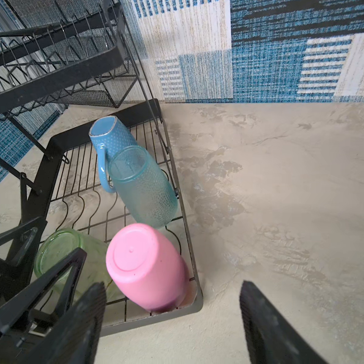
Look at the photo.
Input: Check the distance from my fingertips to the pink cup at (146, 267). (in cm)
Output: 11.3 centimetres.
